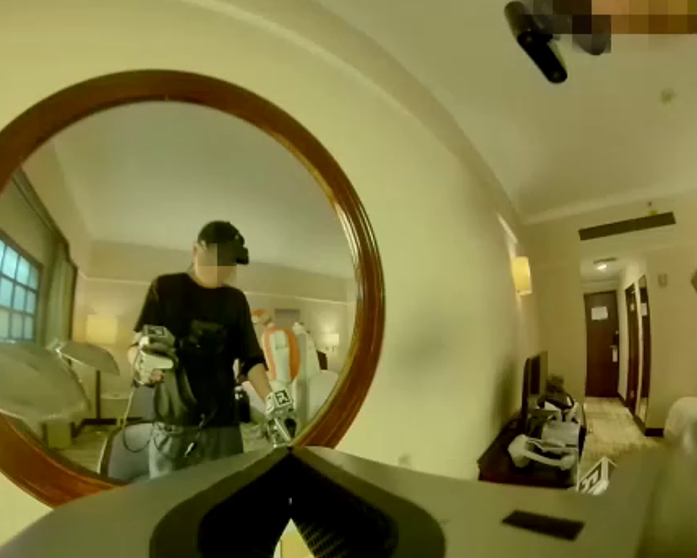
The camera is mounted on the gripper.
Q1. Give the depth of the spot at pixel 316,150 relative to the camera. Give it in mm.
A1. About 519 millimeters.

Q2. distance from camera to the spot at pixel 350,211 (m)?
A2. I'd estimate 0.560 meters.

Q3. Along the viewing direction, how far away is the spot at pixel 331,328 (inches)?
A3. Estimated at 18.5 inches.

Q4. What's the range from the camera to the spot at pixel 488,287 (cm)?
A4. The camera is 131.8 centimeters from the spot at pixel 488,287.

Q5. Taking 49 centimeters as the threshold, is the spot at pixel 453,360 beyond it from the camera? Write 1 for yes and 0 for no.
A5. 1

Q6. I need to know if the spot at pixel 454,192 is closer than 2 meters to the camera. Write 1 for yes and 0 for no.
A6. 1

